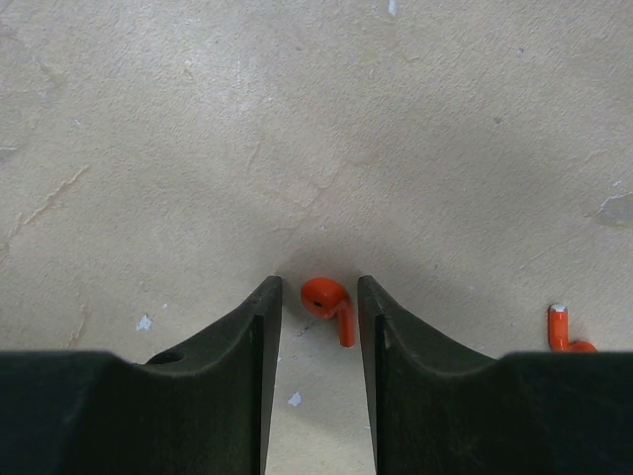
* **camera-to-point at <540, 258> distance (cm):** 14.8
* **range to the point at <463, 208> (cm):** 14.3
* **the point at <59, 247> z distance from camera (cm):** 15.0
